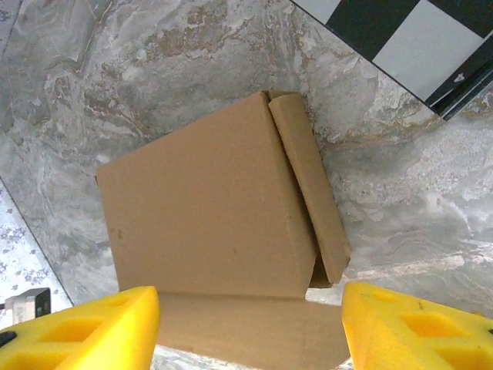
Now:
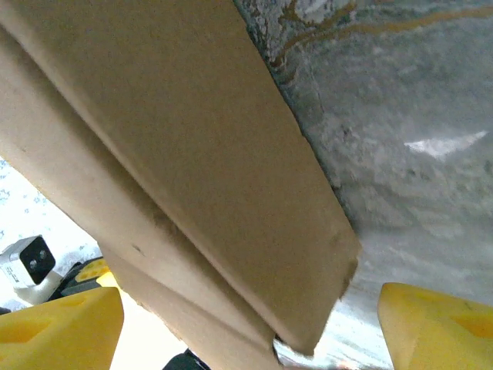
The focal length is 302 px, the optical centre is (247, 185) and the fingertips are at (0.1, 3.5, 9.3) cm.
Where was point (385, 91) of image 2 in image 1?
[353, 163]
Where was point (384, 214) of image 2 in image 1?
[355, 215]
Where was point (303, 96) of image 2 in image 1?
[326, 166]
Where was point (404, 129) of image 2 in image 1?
[359, 175]
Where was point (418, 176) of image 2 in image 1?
[365, 193]
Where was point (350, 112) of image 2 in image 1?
[342, 171]
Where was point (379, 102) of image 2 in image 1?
[351, 166]
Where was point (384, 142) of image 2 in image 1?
[353, 181]
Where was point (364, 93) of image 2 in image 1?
[347, 164]
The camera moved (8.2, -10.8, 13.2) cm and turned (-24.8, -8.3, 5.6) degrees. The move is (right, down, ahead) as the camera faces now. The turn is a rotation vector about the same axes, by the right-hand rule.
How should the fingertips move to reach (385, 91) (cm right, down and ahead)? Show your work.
In image 1: (353, 163)
Lens distortion: small
With the camera's turn undone = (353, 163) rotated by (24.8, 8.3, -5.6) degrees = (417, -6)
Shift in y = -6 - 91 = -97 px
Pixels from centre = -6 - 185 = -191 px
Depth = (focal length · move down - pixels from centre · move ahead) / shift = (302 · (-10.8) - (-191) · 13.2) / (-97) = (-3261.6 - (-2521.2)) / (-97) = -740.4 / (-97) = 7.6 cm
Right of the camera = (x - centre x) · depth / focal length = (385 - 247) · 7.6 / 302 = 3.5 cm
Down from the camera = (y - centre y) · depth / focal length = (91 - 185) · 7.6 / 302 = -2.4 cm
From the fingertips = (right, down, depth) - fingertips = (3.5, -2.4, 7.6) - (0.1, 3.5, 9.3) = (3.4, -5.9, -1.7) cm
Would closing now pinch that exact spot? no
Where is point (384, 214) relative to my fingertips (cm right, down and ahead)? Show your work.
In image 1: (355, 215)
Lens distortion: small
With the camera's turn undone = (355, 215) rotated by (24.8, 8.3, -5.6) degrees = (413, 63)
Shift in y = 63 - 214 = -151 px
Pixels from centre = 63 - 185 = -122 px
Depth = (focal length · move down - pixels from centre · move ahead) / shift = (302 · (-10.8) - (-122) · 13.2) / (-151) = (-3261.6 - (-1610.4)) / (-151) = -1651.2 / (-151) = 10.9 cm
Right of the camera = (x - centre x) · depth / focal length = (384 - 247) · 10.9 / 302 = 4.9 cm
Down from the camera = (y - centre y) · depth / focal length = (214 - 185) · 10.9 / 302 = 1.0 cm
From the fingertips = (right, down, depth) - fingertips = (4.9, 1.0, 10.9) - (0.1, 3.5, 9.3) = (4.8, -2.5, 1.6) cm
Would closing now pinch that exact spot? no
